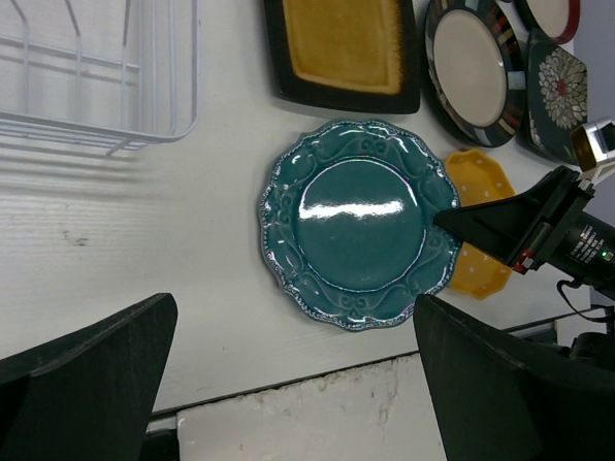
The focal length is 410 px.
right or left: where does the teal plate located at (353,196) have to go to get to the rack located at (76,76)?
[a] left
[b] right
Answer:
a
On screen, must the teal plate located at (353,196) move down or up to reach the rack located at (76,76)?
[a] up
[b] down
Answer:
a
